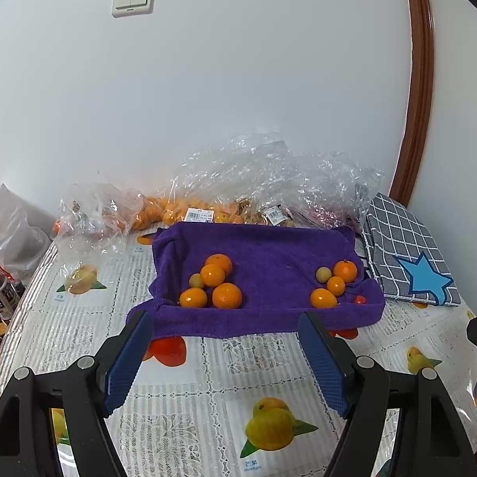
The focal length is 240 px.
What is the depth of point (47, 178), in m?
0.480
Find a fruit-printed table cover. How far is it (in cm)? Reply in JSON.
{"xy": [186, 425], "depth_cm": 19.5}
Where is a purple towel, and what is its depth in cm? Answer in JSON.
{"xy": [276, 261], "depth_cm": 41.8}
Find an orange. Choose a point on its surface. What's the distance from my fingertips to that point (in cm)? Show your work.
Where the fingertips would meet: at (225, 312), depth ≈ 13.1 cm
Orange: at (226, 295), depth ≈ 31.3 cm
Ahead = object depth - fingertip depth = 31.3 - 13.1 = 18.2 cm
Right of the fingertips ≈ 0.0 cm
Down from the fingertips ≈ 2.6 cm
Straight-line distance = √(ahead² + right² + down²) = √(18.2² + 0.0² + 2.6²) = 18.4 cm
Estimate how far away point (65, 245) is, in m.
0.330
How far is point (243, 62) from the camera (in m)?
0.421
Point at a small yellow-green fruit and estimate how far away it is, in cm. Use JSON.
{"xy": [324, 274], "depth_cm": 37.0}
